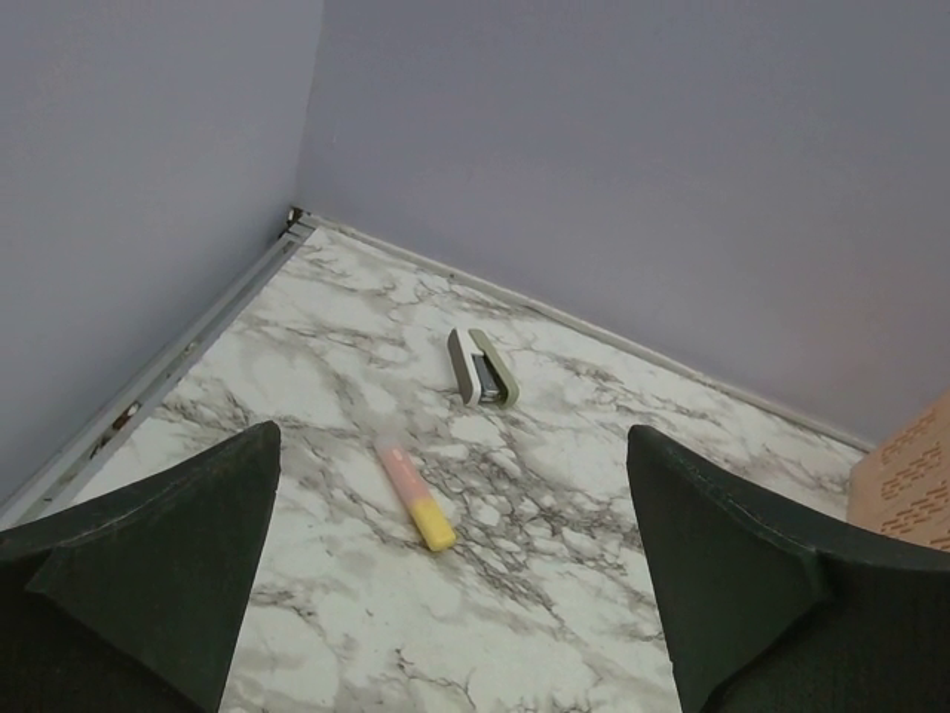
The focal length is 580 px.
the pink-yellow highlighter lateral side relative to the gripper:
left
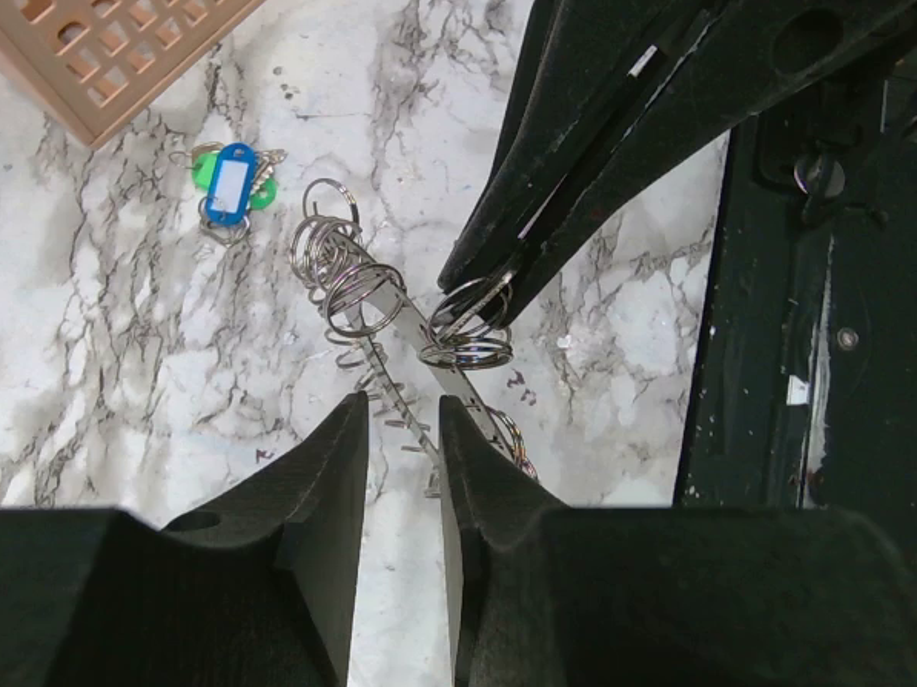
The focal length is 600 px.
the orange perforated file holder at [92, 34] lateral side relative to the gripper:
left
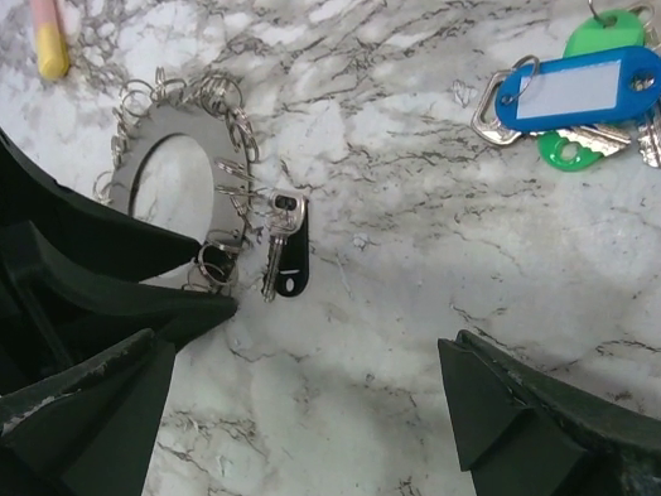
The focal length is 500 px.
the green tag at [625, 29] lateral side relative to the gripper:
right
